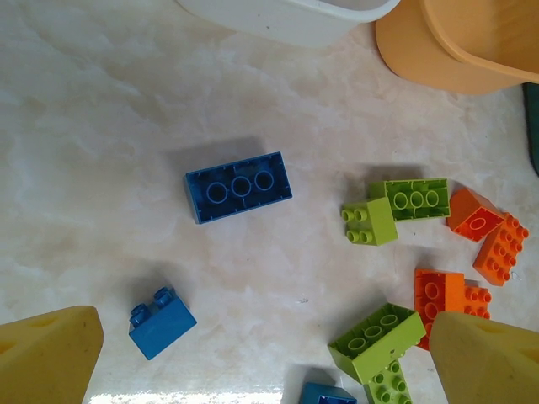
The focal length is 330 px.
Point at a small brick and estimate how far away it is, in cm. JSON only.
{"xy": [162, 321], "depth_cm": 17.8}
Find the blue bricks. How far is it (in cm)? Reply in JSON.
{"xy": [238, 186], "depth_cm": 21.2}
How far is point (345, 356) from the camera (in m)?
0.23
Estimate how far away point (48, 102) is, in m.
0.19
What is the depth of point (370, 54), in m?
0.28
